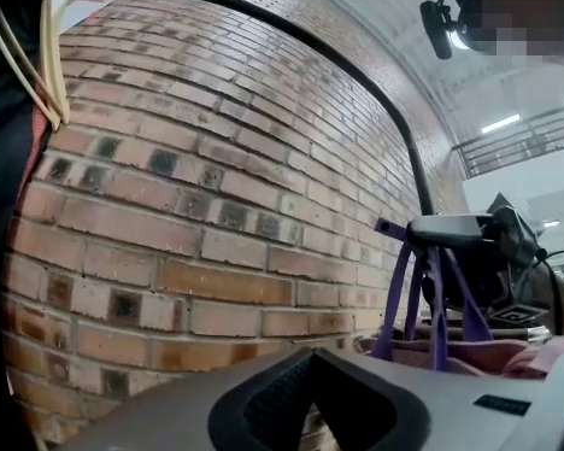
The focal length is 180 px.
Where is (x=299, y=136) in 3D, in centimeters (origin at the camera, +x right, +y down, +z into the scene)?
(4.3, -24.8, 49.5)

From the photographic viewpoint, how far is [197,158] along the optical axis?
0.346 metres

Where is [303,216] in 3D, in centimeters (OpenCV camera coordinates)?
(4.8, -2.2, 42.3)

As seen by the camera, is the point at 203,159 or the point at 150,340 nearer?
the point at 150,340

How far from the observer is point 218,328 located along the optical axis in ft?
0.905

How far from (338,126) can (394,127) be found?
2.131 feet

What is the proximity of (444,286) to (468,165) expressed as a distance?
4.894 metres

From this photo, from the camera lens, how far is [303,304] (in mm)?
359

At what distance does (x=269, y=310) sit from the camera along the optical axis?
324 mm

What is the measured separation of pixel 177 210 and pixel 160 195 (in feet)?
0.131

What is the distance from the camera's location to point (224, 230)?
33.3 cm

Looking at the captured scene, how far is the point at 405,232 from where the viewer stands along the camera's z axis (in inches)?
7.72

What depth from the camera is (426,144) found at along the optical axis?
1367 mm

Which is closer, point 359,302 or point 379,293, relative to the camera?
point 359,302

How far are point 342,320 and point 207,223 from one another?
374 mm

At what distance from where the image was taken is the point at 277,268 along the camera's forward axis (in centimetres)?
35.8

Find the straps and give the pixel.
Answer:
[438, 300]

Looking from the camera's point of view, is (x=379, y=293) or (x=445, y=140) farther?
(x=445, y=140)
